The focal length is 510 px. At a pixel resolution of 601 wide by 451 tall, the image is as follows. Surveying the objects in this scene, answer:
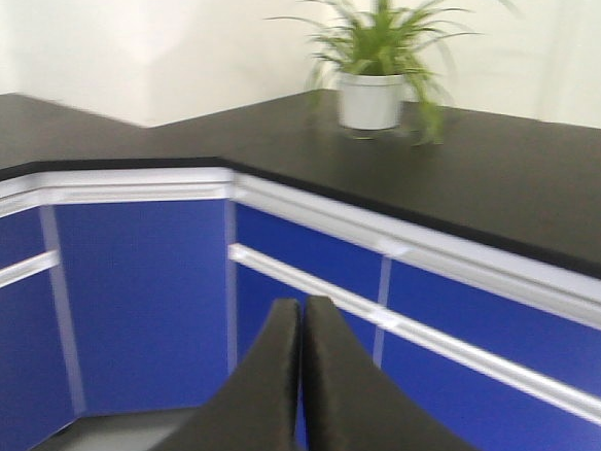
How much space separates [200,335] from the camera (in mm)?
1234

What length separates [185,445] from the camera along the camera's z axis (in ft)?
0.211

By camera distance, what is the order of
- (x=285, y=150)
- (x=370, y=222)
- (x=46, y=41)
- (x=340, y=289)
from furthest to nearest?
(x=46, y=41)
(x=285, y=150)
(x=340, y=289)
(x=370, y=222)

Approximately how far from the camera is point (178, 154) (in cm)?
104.8

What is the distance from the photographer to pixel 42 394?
1.191 metres

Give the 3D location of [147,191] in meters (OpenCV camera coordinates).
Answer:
(-0.320, -0.073, 1.062)

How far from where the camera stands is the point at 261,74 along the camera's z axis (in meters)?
1.465

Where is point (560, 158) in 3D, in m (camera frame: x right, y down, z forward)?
(0.525, -0.137, 1.027)

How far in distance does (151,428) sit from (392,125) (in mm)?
1006

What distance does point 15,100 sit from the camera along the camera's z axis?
4.990ft

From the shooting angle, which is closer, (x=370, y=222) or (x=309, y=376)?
(x=309, y=376)

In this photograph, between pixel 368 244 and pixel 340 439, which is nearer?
pixel 340 439

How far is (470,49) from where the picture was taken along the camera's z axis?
1.377 m

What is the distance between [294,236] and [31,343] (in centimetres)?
63.3

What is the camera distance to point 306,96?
1591mm

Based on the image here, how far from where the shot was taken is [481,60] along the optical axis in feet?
4.489

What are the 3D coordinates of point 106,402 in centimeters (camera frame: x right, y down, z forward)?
(-48.7, 44.3, 130.4)

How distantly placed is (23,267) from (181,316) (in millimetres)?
352

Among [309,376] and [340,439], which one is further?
[309,376]

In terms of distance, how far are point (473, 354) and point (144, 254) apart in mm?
703

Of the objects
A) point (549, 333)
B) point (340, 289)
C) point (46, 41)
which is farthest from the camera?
point (46, 41)

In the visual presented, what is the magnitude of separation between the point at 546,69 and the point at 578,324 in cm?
82.0

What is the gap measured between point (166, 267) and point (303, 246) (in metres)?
0.341
